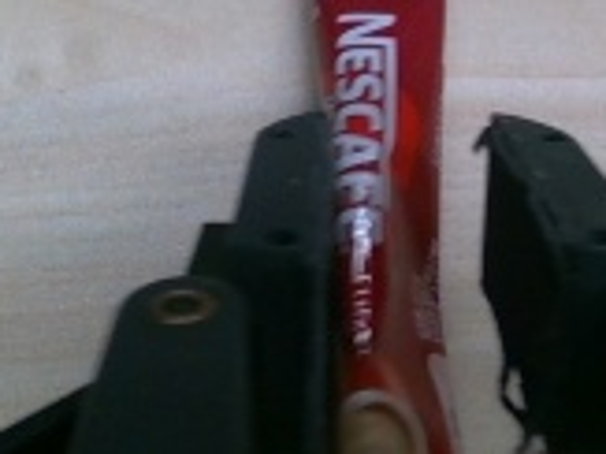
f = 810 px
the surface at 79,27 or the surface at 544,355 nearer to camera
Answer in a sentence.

Between the surface at 544,355 and the surface at 79,27, the nearer to the camera turns out to be the surface at 544,355.

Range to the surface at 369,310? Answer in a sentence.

Looking through the camera, the surface at 369,310 is about 87 mm away.

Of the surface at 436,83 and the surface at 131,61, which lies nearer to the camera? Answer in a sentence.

Measured from the camera, the closer of the surface at 436,83 and the surface at 131,61 is the surface at 436,83.

